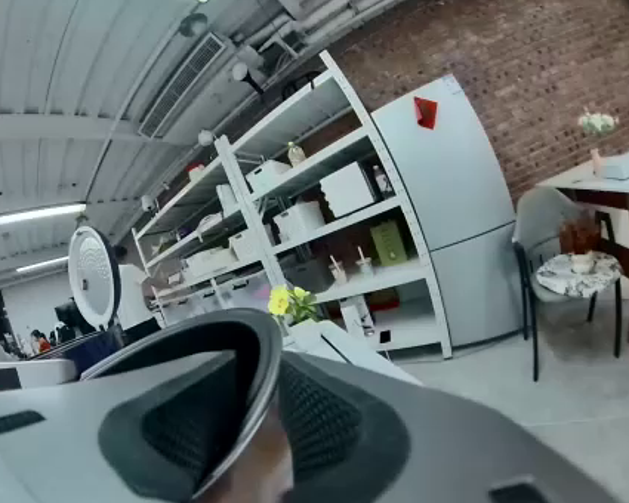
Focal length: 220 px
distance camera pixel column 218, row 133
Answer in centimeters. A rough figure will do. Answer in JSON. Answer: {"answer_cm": 212}
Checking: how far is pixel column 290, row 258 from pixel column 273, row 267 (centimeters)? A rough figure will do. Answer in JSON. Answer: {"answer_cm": 40}
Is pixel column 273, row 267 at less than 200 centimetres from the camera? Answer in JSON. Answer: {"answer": true}
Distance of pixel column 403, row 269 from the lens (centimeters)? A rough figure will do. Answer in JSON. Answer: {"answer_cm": 134}
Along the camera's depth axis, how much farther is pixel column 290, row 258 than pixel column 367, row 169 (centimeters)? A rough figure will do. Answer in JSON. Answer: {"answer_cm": 61}
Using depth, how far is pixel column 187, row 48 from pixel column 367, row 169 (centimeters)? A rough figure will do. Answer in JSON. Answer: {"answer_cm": 177}
